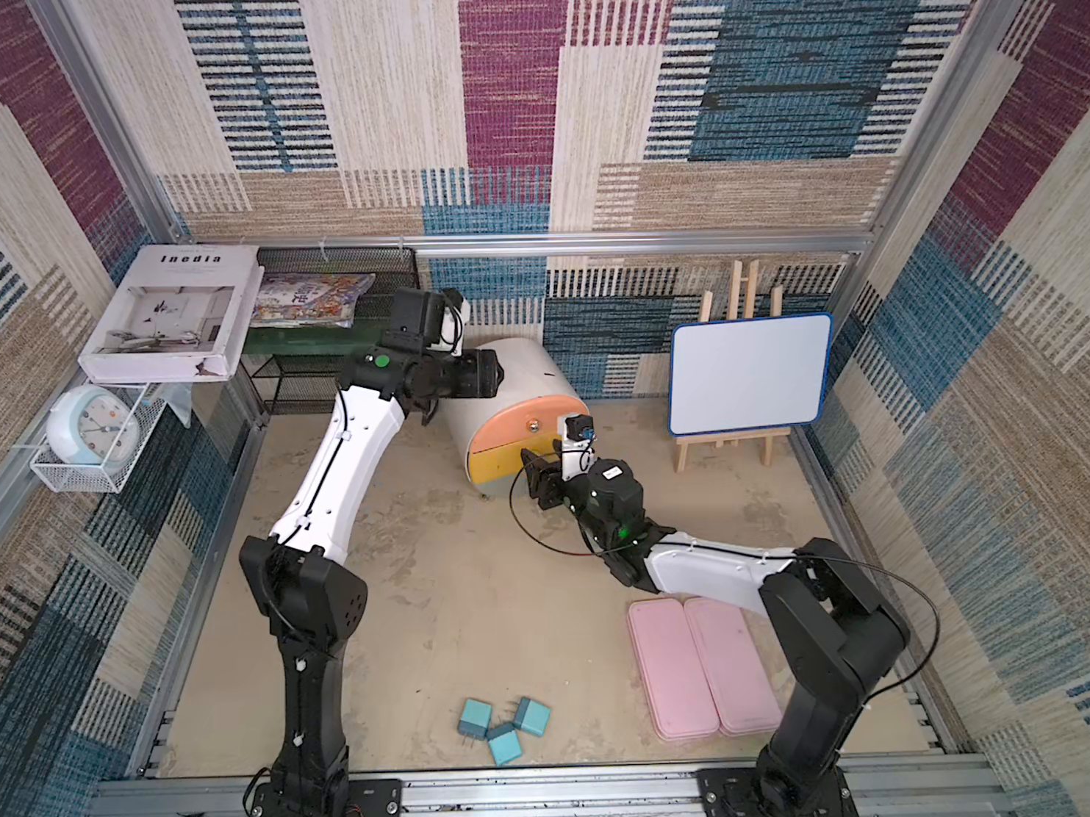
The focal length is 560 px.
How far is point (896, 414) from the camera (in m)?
0.944
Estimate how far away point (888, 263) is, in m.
0.958
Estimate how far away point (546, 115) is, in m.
0.814
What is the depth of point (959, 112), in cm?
79.5
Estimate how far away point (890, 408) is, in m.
0.959
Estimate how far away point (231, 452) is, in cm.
117.5
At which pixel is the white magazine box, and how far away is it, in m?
(189, 306), 0.775 m
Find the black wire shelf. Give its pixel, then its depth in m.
(275, 383), 1.168 m
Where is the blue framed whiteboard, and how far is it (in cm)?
(764, 370), 102.4 cm
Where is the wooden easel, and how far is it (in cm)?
(751, 268), 97.1 cm
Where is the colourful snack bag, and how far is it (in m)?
(284, 299), 0.857 m
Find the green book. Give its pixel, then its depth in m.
(383, 339), 0.649 m
